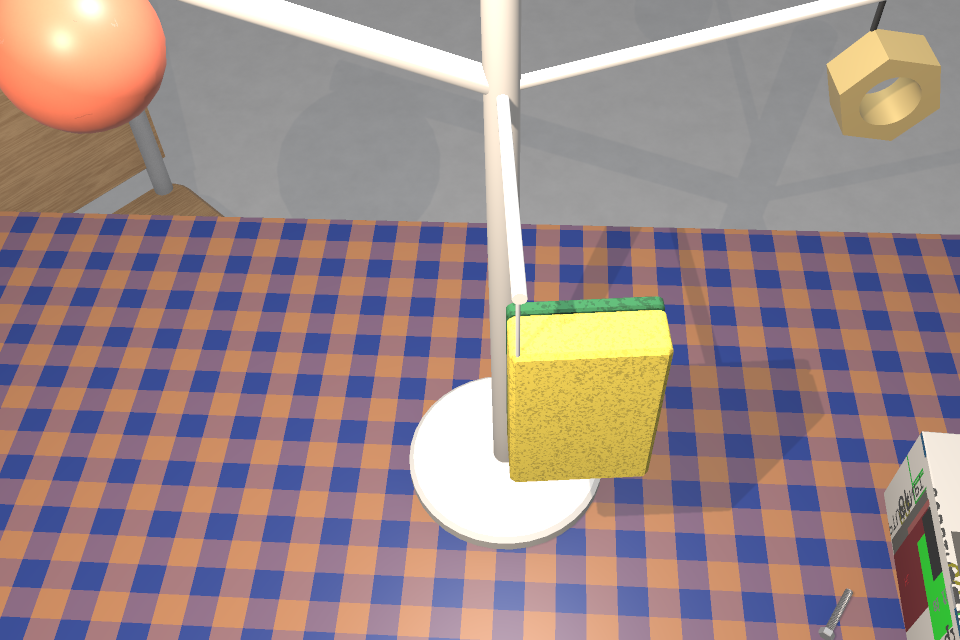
Which is closer to the camera if you compare the bolt near (835, 616) and the sponge near (585, 387)?
sponge
What's the depth of pixel (719, 253) in this frame in inches? Leave out the unit.
29.8
Need depth of pixel (533, 312) from the camera. Report lengths in inches. Leave out the unit.
14.8
